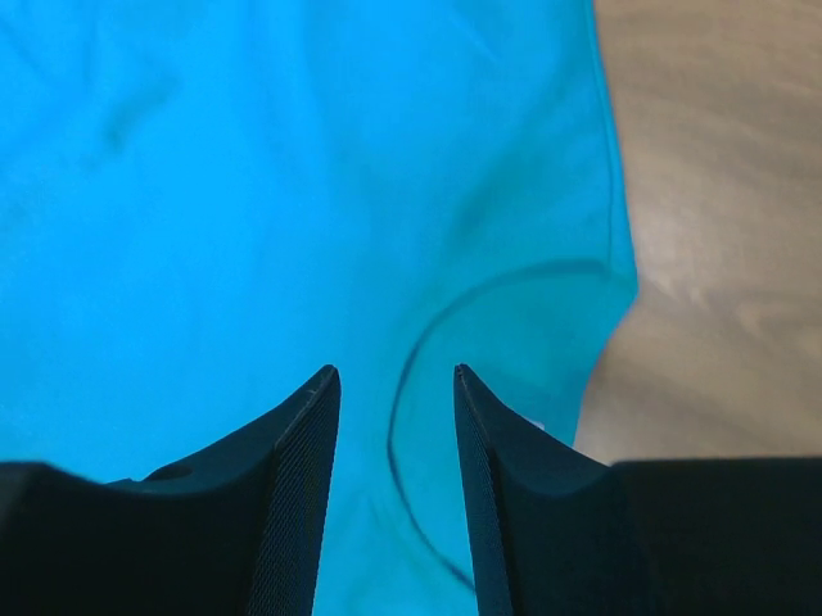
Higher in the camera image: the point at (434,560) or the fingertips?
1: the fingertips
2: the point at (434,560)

1

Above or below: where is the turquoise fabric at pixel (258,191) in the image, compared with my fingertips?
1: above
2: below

1

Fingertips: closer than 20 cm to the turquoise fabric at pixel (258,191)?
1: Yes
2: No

1

